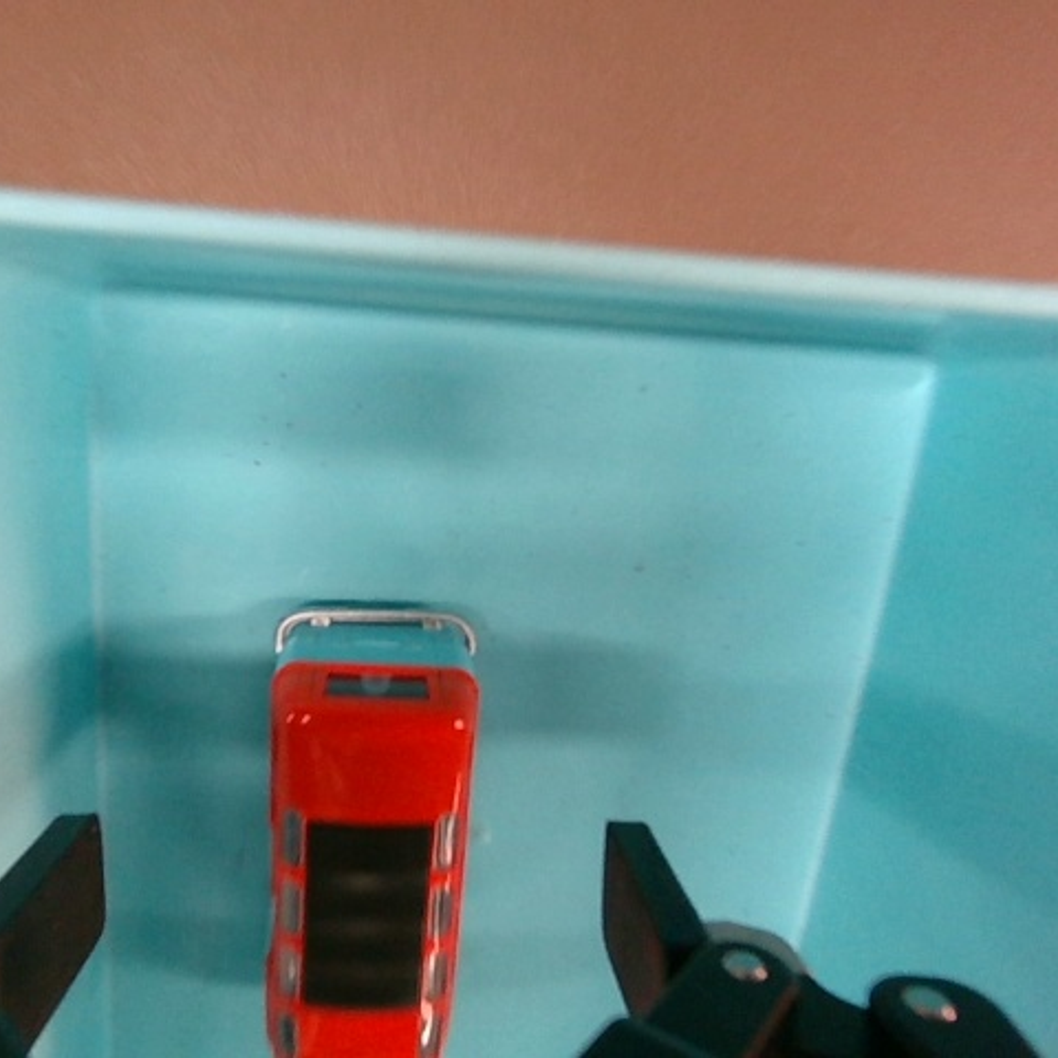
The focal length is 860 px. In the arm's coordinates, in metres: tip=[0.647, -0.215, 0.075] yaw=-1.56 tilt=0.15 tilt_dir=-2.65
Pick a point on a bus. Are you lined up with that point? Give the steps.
Bus: pixel (371, 858)
Where the gripper would land: (360, 789)
Error right in the picture: about 0.002 m
Error up in the picture: about -0.016 m
Picture right, in the arm's axes = (cos(yaw), sin(yaw)) = (cos(-1.56), sin(-1.56)) = (0.011, -1.000)
Picture up, in the arm's axes = (-sin(yaw), cos(yaw)) = (1.000, 0.011)
Move = error right * picture right + error up * picture up = 0.002 * (0.011, -1.000) + (-0.016) * (1.000, 0.011) = (-0.016, -0.002) m
New position = tip + move = (0.647, -0.215) + (-0.016, -0.002) = (0.631, -0.217) m
Length of the move = sqrt((-0.016)^2 + (-0.002)^2) = 0.016 m
Lined up (within 0.02 m)? 0.016 < 0.02, so yes
